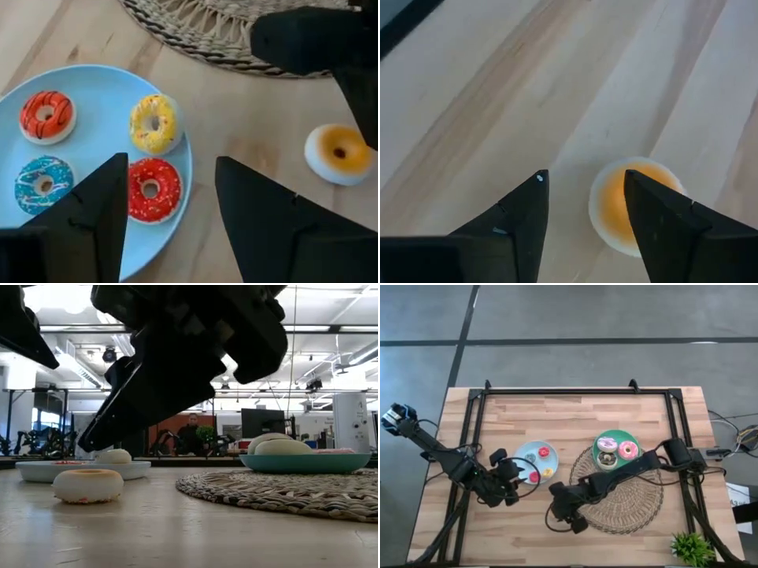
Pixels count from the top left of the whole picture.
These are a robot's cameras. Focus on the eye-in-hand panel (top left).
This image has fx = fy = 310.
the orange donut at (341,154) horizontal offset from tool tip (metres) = 0.14 right
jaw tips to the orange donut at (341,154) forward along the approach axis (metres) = 0.13
